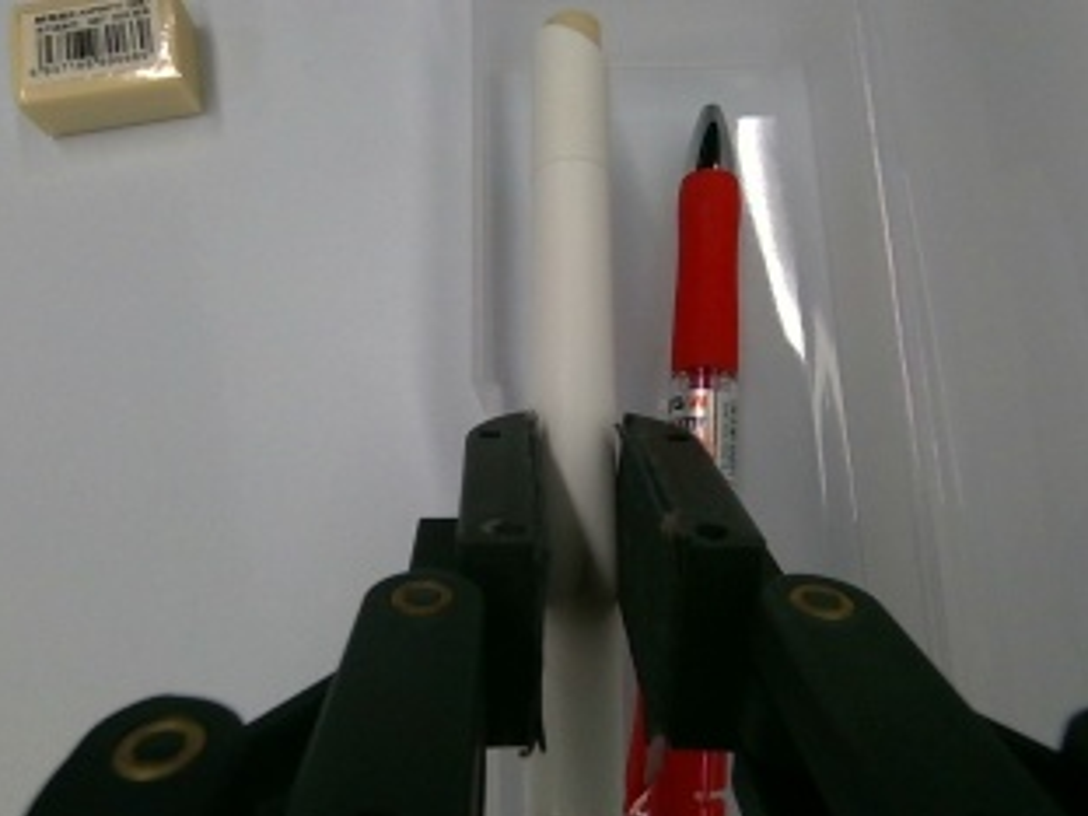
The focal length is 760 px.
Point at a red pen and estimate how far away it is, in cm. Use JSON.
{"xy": [673, 779], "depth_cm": 11.8}
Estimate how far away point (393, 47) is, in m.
0.160
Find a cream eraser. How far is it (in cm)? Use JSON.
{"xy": [106, 64], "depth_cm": 14.7}
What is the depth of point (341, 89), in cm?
15.8
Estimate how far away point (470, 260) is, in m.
0.150
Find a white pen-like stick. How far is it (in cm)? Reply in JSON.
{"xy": [575, 793], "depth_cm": 8.4}
